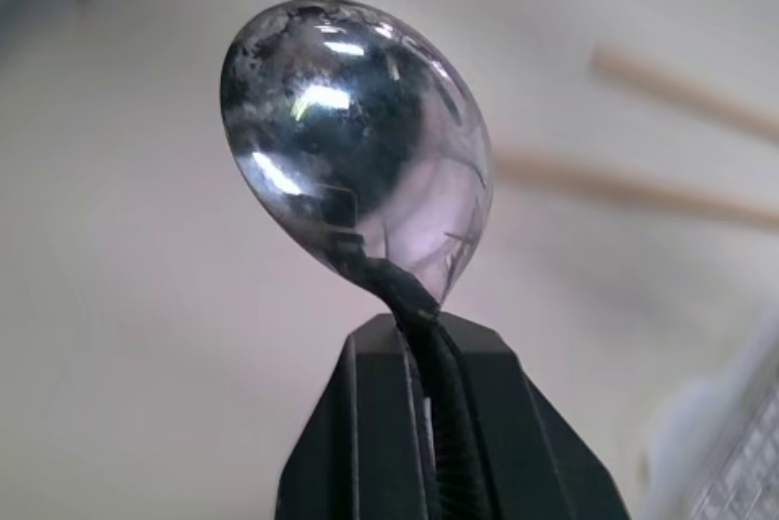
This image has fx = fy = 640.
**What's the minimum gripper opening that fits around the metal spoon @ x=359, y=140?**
That'd be about 5.1cm.

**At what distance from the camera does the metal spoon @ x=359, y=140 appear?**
9.7cm, roughly.

